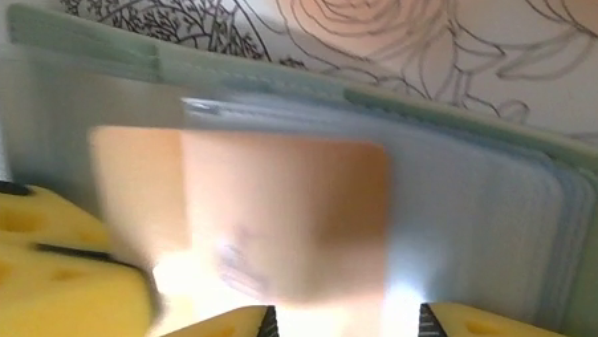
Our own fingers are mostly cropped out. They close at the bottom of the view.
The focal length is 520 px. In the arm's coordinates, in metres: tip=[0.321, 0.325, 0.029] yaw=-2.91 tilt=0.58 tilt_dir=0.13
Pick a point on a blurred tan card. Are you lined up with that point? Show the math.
Blurred tan card: at (276, 210)
Spot straight below the gripper: (363, 313)
Error right in the picture ≈ -0.016 m
Error up in the picture ≈ 0.018 m
Picture right, in the arm's axes = (cos(yaw), sin(yaw)) = (cos(-2.91), sin(-2.91)) = (-0.973, -0.230)
Picture up, in the arm's axes = (-sin(yaw), cos(yaw)) = (0.230, -0.973)
Move = error right * picture right + error up * picture up = -0.016 * (-0.973, -0.230) + 0.018 * (0.230, -0.973) = (0.020, -0.014) m
New position = tip + move = (0.321, 0.325) + (0.020, -0.014) = (0.341, 0.311) m
Distance to move = sqrt(0.020^2 + (-0.014)^2) = 0.024 m
Lined up (within 0.02 m)? 0.024 >= 0.02, so no
